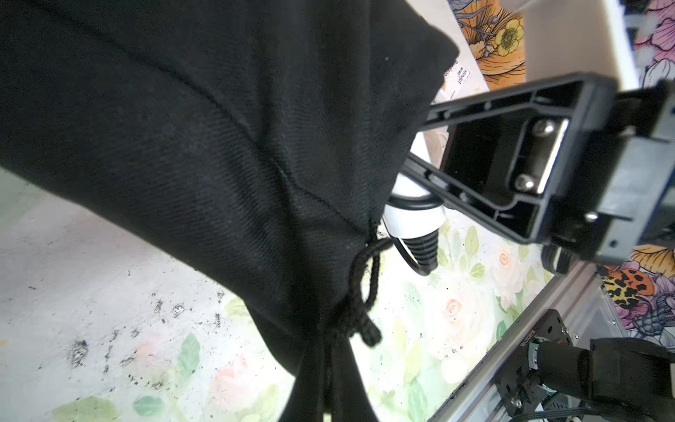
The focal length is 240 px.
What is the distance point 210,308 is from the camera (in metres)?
0.229

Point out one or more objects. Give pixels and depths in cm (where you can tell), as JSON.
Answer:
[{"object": "pouch", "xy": [218, 146]}, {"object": "white hair dryer", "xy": [412, 216], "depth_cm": 12.6}]

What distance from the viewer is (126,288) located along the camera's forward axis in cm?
20.9

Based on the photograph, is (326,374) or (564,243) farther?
(564,243)

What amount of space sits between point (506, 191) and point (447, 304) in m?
0.291

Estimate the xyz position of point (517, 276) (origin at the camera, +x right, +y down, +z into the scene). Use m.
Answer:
(0.334, 0.121, 0.422)

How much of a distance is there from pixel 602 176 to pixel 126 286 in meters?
0.318

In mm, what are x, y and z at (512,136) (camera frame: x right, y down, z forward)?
(82, -29, 106)

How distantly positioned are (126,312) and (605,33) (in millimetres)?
351

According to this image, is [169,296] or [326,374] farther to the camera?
[169,296]

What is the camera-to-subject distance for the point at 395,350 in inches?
11.59

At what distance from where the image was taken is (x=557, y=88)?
95 millimetres

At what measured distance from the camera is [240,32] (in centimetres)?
6.4

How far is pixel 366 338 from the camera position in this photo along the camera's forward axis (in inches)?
3.84

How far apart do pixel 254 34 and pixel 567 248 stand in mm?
148

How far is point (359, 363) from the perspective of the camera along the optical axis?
273 mm

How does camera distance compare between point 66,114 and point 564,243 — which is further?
point 564,243

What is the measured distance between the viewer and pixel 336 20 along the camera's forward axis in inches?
3.04
